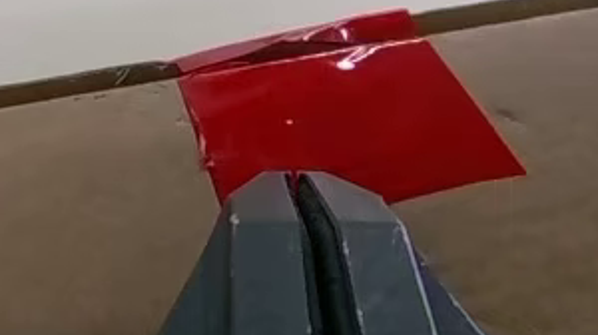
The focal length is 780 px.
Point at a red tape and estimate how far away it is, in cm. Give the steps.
Pixel: (373, 114)
Opposite edges: (199, 147), (464, 91)
Span in the image = √((464 − 199)² + (147 − 91)²) = 271 px
Physical span ≈ 4.5 cm
Distance from the camera = focal length × physical span ÷ span in the image = 780 × 4.5 ÷ 271 = 13.0 cm
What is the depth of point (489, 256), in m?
0.108
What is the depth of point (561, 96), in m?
0.129
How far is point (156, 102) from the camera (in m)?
0.131
